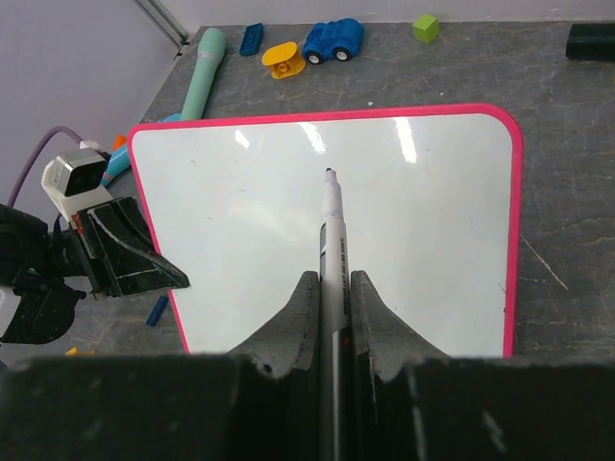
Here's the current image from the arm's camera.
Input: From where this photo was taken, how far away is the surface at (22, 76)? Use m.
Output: 0.719 m
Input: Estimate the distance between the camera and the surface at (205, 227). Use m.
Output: 0.393 m
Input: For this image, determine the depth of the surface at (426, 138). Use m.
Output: 0.255 m
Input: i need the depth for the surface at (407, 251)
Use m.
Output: 0.291 m
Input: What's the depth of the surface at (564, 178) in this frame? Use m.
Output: 0.408 m
